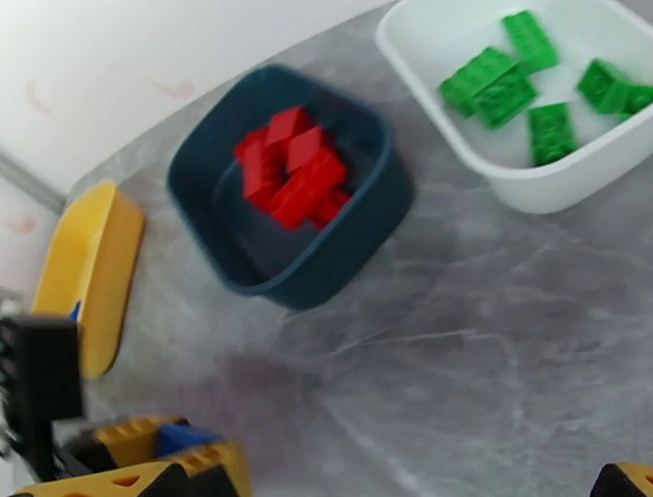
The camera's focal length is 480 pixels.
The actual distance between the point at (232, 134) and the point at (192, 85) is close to 21.3 centimeters.
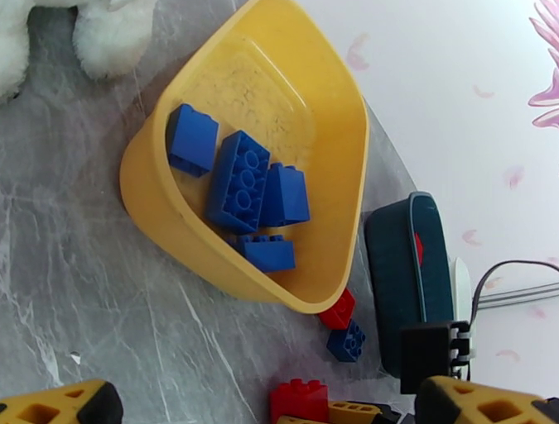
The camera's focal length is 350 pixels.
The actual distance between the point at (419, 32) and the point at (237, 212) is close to 38.7 centimeters.
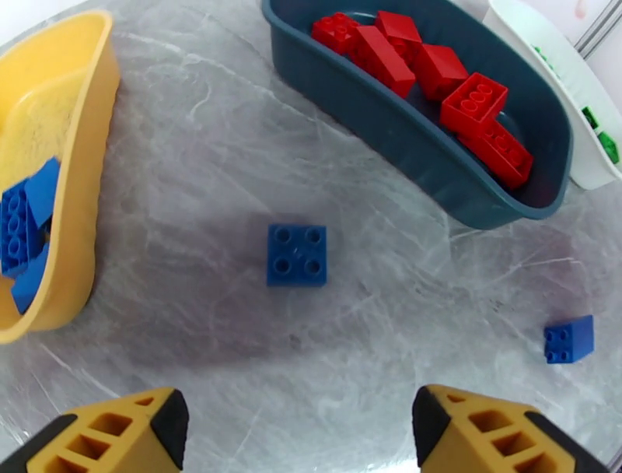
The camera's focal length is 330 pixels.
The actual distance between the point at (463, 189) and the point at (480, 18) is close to 34.3 centimeters.
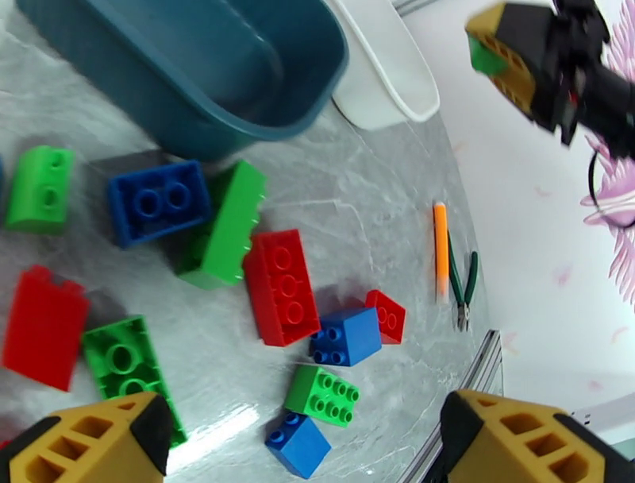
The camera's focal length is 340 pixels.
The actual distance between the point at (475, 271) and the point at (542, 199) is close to 21.0 centimeters.
